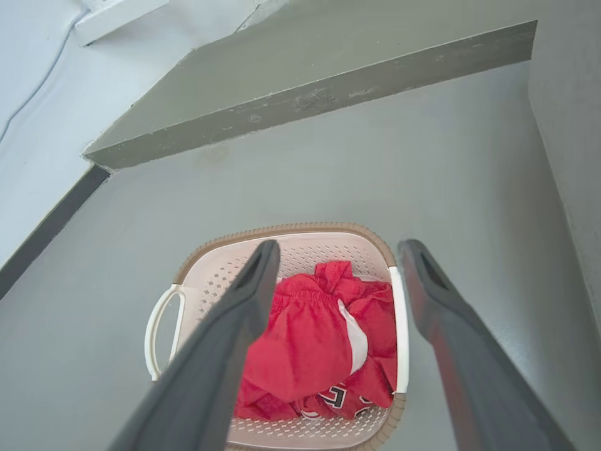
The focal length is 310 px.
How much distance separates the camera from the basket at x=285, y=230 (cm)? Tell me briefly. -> Along the camera's viewing axis, the basket at x=285, y=230 is 36.1 cm out.
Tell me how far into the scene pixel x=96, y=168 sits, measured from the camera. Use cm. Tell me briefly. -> The distance from the camera to pixel x=96, y=168 is 80.7 cm.
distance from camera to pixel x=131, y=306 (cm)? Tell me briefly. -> The range from the camera to pixel x=131, y=306 is 61.8 cm.
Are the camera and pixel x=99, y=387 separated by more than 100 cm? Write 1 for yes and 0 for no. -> 0
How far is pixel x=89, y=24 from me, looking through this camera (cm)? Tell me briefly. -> Pixel x=89, y=24 sits 60.8 cm from the camera.
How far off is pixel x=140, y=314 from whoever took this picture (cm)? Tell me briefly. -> From the lens, pixel x=140, y=314 is about 60.2 cm away.
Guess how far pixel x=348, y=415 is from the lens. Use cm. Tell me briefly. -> From the lens, pixel x=348, y=415 is about 33.9 cm away.
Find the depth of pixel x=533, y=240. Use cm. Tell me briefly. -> Pixel x=533, y=240 is at a depth of 35.8 cm.
